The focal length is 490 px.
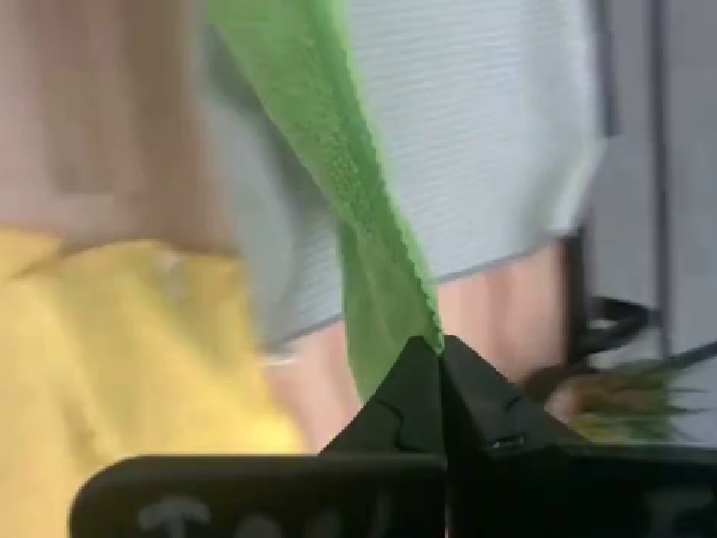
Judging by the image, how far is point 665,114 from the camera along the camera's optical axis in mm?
1763

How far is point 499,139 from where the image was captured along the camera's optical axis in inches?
16.46

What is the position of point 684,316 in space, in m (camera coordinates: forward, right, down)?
(1.906, 1.331, 0.192)

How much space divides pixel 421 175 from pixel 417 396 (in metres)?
0.333

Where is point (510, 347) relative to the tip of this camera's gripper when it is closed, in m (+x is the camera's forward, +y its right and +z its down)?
(0.339, 0.127, 0.054)

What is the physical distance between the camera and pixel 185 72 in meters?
0.314

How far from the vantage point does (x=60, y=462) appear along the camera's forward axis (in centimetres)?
30.1

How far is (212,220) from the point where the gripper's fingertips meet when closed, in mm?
252

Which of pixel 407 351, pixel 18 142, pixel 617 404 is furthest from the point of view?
pixel 617 404

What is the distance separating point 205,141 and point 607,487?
32.6 centimetres

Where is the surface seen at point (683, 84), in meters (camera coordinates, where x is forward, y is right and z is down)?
(1.788, 1.242, -0.706)

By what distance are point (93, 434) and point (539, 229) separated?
1.249ft

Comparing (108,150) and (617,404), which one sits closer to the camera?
(108,150)

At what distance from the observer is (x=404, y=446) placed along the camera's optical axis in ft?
0.199

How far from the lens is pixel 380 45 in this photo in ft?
1.198

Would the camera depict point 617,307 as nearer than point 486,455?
No

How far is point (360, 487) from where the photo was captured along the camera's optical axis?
0.035 m

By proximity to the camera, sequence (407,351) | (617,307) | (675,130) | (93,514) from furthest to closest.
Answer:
(675,130)
(617,307)
(407,351)
(93,514)

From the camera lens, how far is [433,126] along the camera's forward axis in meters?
0.391

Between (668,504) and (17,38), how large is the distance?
357 millimetres

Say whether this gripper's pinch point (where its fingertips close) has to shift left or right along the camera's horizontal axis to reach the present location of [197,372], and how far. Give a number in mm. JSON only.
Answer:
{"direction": "left", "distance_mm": 121}

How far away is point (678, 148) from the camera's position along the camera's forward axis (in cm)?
180.8

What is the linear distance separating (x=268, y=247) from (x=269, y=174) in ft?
0.167

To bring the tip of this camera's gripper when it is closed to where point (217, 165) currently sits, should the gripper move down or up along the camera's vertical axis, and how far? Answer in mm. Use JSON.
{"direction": "up", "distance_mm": 88}

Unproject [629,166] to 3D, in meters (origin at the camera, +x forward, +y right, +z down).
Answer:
(1.710, 0.984, -0.371)

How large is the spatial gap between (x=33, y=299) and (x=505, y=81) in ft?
1.268

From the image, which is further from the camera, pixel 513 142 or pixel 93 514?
pixel 513 142
